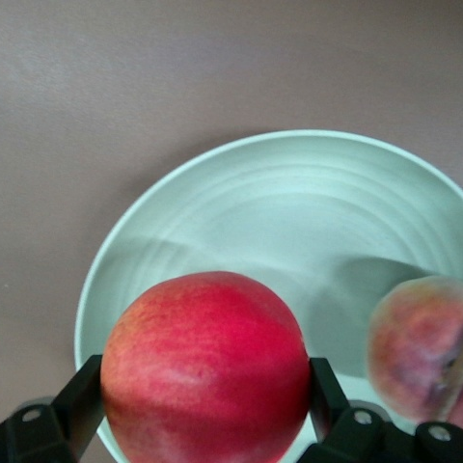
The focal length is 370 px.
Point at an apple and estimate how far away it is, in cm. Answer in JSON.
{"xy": [205, 362], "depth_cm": 11.9}
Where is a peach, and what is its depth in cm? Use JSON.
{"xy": [420, 323], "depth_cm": 14.8}
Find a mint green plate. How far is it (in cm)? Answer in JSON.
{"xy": [327, 216], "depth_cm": 20.3}
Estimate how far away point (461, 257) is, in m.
0.194
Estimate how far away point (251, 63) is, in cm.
19.1
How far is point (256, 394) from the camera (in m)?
0.120
